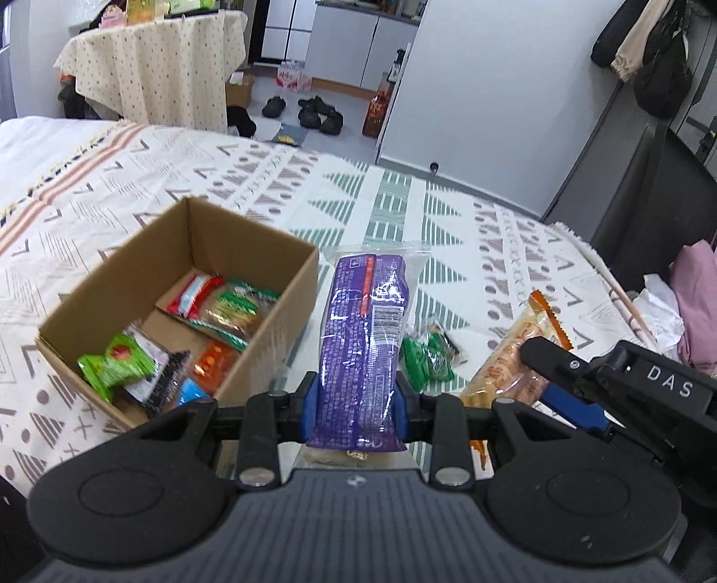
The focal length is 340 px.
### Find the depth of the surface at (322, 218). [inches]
18.2 in.

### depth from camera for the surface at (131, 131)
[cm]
53.2 cm.

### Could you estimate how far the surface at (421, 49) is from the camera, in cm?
109.9 cm.

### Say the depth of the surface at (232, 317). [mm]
282 mm.

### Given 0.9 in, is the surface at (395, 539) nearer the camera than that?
No.

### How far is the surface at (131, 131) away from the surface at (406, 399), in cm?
76.5 cm.

